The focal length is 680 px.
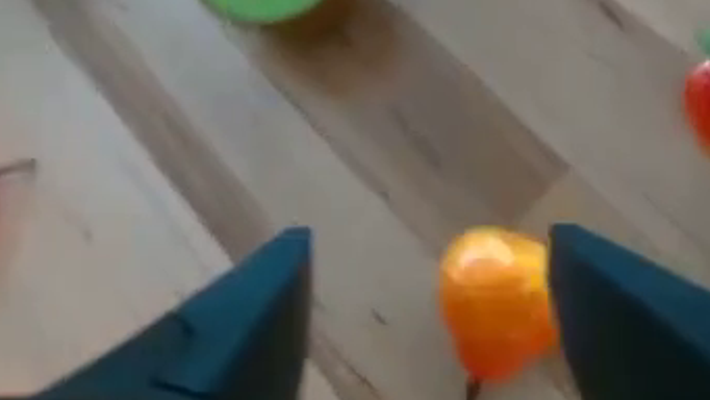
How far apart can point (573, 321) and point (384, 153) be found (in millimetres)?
105

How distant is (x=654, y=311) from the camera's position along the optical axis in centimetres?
7.4

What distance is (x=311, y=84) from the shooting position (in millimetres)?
203

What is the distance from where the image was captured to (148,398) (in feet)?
0.19

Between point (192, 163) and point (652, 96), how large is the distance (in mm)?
135

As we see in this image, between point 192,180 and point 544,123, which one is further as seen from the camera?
point 192,180

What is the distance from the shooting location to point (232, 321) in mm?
73

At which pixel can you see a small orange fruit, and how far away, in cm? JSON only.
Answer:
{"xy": [496, 303], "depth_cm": 15.5}

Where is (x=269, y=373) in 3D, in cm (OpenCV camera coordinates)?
(-1.0, 2.0, 7.9)

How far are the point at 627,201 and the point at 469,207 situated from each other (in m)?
0.04

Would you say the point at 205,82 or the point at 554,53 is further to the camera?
the point at 205,82

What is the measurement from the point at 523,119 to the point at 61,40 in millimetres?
159

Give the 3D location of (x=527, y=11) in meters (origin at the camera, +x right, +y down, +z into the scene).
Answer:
(0.051, -0.055, 0.190)

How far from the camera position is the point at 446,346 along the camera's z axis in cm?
18.0

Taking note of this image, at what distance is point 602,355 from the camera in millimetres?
86

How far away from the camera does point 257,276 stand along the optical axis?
0.09 metres

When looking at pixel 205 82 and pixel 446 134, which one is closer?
pixel 446 134

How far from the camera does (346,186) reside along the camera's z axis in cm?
19.5
